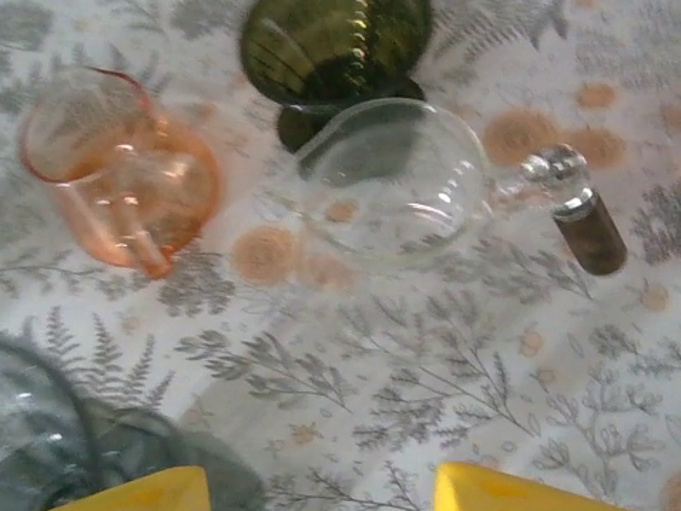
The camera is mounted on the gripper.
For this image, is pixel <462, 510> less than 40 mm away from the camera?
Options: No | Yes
No
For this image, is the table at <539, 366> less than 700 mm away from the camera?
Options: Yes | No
Yes
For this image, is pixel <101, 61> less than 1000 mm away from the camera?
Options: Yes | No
Yes
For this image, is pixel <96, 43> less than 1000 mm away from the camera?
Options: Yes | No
Yes
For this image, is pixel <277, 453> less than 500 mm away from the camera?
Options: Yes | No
Yes
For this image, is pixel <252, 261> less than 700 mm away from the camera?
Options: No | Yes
Yes
